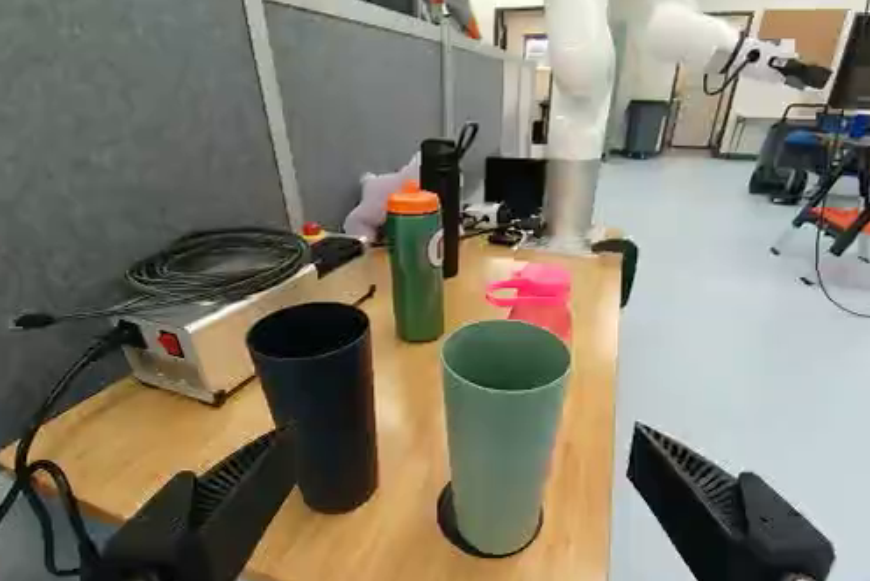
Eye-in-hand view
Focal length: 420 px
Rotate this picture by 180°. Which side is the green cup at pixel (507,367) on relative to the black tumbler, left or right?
left
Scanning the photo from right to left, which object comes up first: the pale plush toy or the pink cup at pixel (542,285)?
the pink cup
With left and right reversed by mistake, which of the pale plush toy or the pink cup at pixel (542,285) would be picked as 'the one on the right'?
the pale plush toy
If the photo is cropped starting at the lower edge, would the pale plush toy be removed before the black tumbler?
no
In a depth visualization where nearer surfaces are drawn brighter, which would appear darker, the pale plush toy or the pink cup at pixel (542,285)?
the pale plush toy
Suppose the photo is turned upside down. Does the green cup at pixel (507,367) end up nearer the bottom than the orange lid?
no
